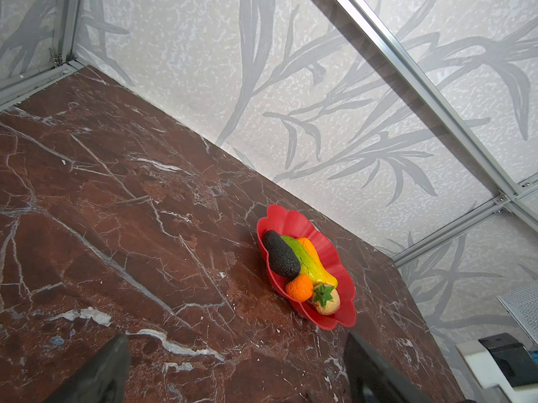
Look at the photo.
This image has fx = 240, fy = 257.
**On a crowded shelf, which would be easier to squeeze into a gap, the dark avocado or the red fruit bowl located at [288, 222]?**
The dark avocado.

**If a sorter got both items wrong, which would it have put in the 'small' bin: the red fruit bowl located at [288, 222] or the dark avocado?**
The red fruit bowl.

